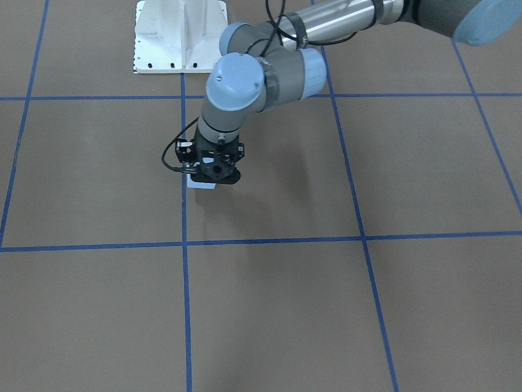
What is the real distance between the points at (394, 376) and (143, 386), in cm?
48.9
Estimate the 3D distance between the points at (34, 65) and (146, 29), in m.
0.315
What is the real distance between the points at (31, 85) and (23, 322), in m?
0.597
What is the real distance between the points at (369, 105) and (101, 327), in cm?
85.9
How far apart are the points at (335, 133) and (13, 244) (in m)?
0.803
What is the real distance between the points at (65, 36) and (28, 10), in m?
0.152
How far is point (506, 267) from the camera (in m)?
0.848
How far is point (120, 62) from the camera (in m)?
1.036
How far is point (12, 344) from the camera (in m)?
0.736
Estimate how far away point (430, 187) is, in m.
0.922
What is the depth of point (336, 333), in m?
0.773
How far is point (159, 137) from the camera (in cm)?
94.9
